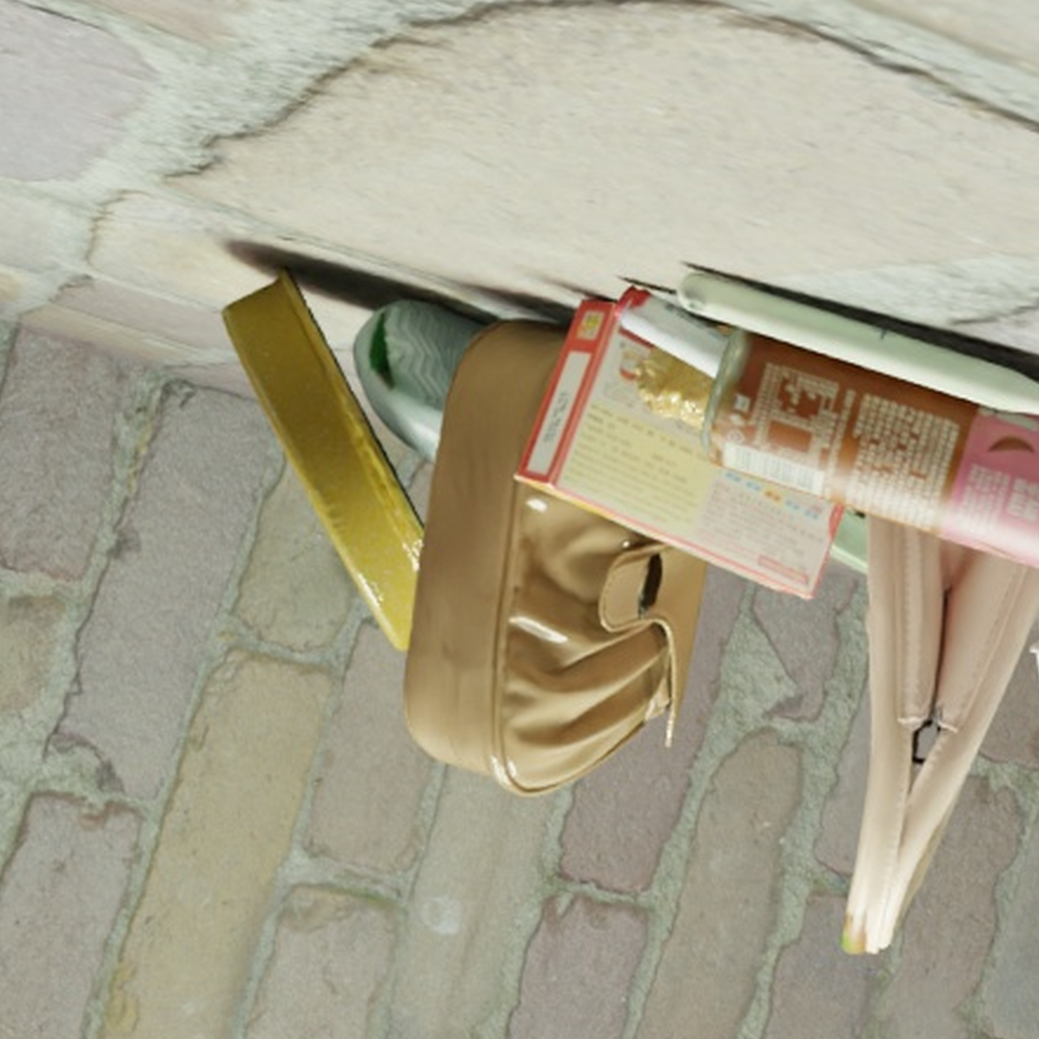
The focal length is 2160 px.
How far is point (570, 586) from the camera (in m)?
0.90
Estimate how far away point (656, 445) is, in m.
0.87
